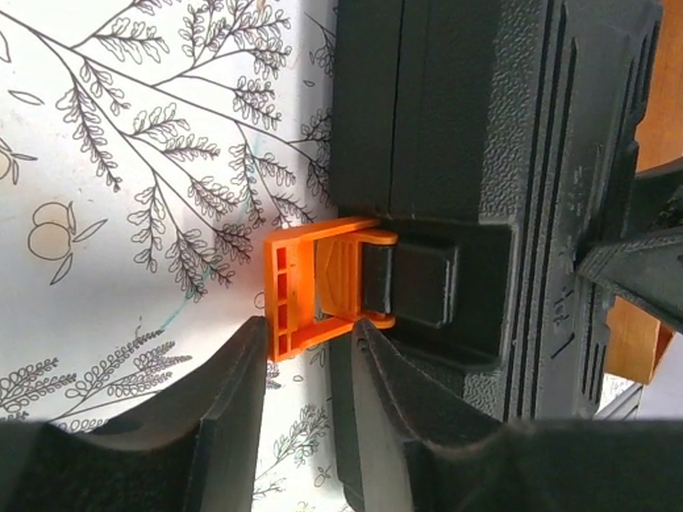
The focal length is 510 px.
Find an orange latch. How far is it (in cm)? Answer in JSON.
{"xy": [311, 256], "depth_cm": 15.8}
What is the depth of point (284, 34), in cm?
15.4
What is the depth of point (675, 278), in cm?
19.4
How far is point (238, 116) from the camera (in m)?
0.147
